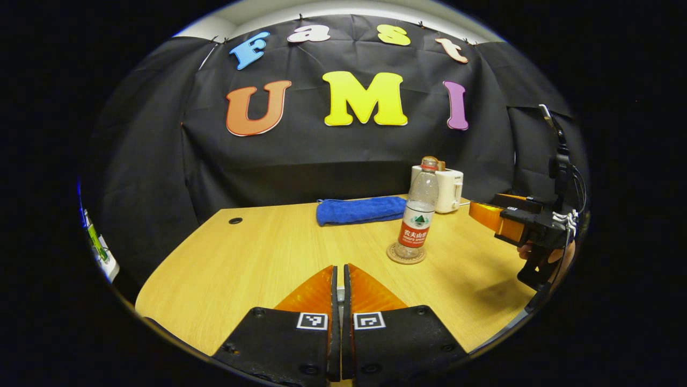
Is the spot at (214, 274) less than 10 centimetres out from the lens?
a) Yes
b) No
b) No
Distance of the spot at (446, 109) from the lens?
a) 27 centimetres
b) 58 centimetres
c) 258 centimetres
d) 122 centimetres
b) 58 centimetres
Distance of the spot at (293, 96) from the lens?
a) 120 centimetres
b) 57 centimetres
b) 57 centimetres
